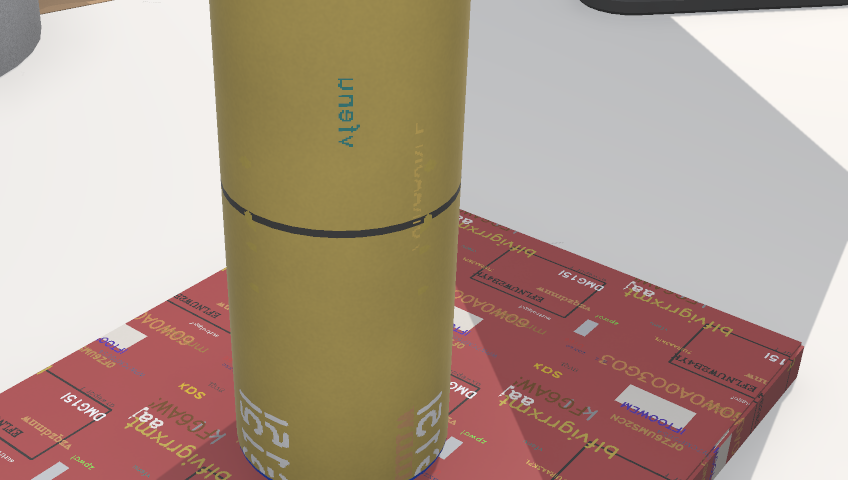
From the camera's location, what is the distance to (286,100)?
0.730ft

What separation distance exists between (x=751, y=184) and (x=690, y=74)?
0.363 feet

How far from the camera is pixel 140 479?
11.09 inches

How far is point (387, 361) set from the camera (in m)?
0.255

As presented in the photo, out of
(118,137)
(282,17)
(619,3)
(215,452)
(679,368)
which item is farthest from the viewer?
(619,3)

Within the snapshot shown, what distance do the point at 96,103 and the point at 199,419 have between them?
23.8 centimetres

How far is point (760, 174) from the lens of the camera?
1.510ft

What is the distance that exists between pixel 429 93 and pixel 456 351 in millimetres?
119

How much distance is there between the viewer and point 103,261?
0.389 meters

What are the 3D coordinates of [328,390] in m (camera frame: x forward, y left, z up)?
(0.256, 0.021, -0.033)

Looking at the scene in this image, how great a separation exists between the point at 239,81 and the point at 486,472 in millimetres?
119

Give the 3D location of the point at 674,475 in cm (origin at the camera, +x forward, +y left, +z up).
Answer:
(28.9, -6.2, -5.8)

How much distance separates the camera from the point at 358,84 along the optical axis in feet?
0.721

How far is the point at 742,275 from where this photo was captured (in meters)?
0.394

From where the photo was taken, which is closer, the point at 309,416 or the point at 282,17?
the point at 282,17

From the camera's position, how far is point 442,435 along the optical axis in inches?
11.21

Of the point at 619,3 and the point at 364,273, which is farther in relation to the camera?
the point at 619,3

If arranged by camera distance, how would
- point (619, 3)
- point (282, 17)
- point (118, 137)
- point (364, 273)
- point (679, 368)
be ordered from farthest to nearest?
1. point (619, 3)
2. point (118, 137)
3. point (679, 368)
4. point (364, 273)
5. point (282, 17)

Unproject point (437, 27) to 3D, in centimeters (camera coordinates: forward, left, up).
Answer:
(22.3, -0.3, 4.1)

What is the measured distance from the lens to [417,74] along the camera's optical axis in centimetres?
22.4

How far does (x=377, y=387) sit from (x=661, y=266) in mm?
169

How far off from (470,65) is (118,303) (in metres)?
0.239
